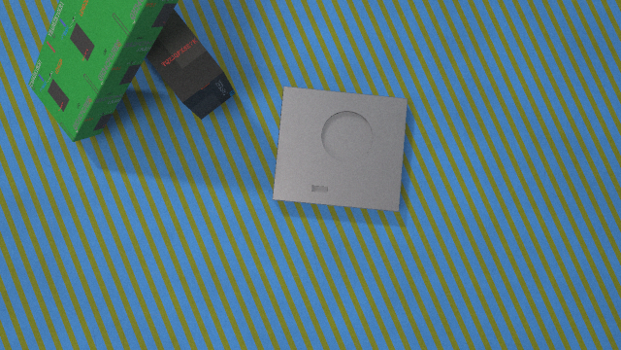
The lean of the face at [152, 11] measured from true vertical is 0 deg.
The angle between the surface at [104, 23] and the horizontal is 39 deg.
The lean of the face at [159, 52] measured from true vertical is 90 deg.
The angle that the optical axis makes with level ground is 86 deg.
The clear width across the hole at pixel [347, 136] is 4 centimeters.
